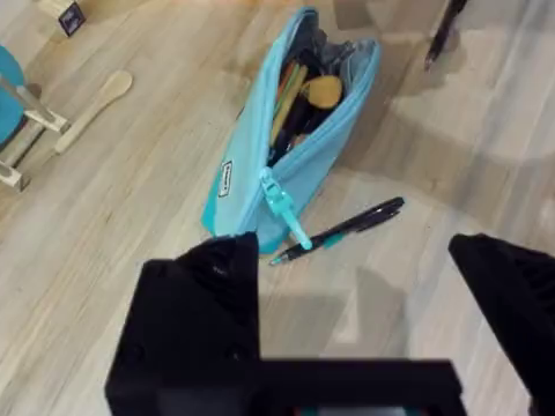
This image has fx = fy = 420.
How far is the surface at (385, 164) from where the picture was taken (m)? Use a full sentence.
The camera is separated from the surface at (385, 164) by 0.437 meters.
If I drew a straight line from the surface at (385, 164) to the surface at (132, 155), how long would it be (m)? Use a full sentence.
The distance from the surface at (385, 164) to the surface at (132, 155) is 0.259 meters.
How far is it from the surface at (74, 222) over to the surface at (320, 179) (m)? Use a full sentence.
The real-world distance between the surface at (74, 222) and the surface at (320, 179) is approximately 0.239 meters.
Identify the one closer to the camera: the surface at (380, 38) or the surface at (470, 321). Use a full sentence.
Of the two, the surface at (380, 38) and the surface at (470, 321), the one nearest the camera is the surface at (470, 321).
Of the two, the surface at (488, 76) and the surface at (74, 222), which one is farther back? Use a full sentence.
When the surface at (488, 76) and the surface at (74, 222) are compared by camera distance, the farther is the surface at (488, 76).
